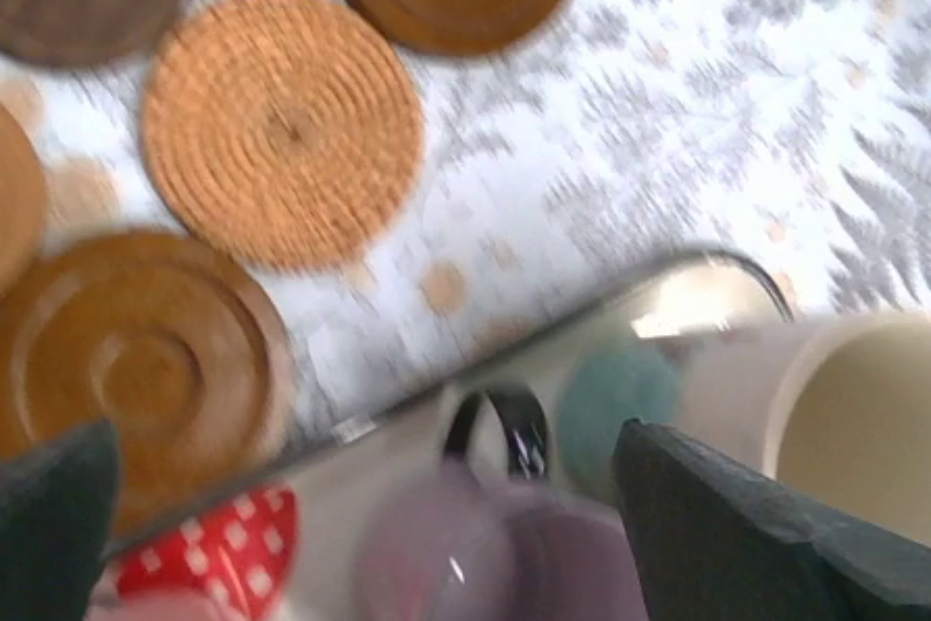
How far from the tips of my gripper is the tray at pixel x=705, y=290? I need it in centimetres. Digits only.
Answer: 29.0
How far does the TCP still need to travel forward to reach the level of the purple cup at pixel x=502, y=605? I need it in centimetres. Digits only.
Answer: 6.5
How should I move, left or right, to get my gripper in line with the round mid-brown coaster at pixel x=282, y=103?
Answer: left
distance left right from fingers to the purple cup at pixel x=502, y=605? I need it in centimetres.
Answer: 5.1 right
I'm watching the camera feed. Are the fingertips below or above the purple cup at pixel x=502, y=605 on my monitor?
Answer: above
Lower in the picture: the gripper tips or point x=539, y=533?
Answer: point x=539, y=533
